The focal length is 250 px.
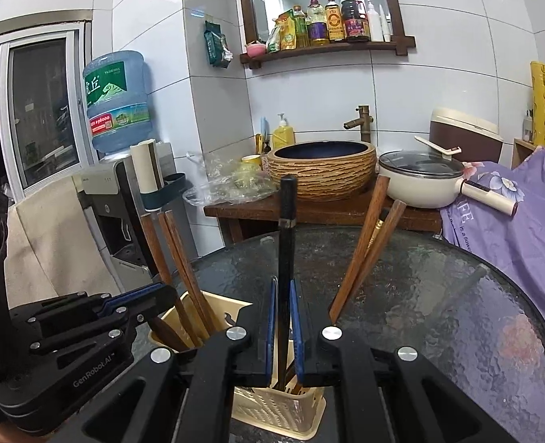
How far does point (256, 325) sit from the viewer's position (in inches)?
3.39

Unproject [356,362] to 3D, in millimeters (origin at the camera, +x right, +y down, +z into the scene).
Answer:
(25, 43, 64)

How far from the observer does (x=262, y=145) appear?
1.106 metres

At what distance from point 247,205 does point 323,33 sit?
2.475 feet

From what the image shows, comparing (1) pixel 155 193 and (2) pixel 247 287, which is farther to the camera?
(1) pixel 155 193

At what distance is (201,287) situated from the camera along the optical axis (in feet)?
1.561

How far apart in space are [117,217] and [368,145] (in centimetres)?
96.5

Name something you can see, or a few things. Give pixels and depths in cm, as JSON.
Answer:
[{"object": "black chopstick", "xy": [287, 243], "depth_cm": 11.4}]

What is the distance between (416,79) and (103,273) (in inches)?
64.17

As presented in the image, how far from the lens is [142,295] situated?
5.57 inches

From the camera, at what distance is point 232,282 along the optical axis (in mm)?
483

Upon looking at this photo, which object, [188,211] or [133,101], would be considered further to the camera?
[188,211]

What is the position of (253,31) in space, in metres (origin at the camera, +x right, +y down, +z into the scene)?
(-0.099, -0.894, 0.907)

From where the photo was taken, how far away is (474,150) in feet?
1.956

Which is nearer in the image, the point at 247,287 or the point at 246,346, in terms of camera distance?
the point at 246,346

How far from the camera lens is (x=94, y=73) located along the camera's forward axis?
58.5 centimetres

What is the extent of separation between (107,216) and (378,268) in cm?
100.5

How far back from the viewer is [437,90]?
744 millimetres
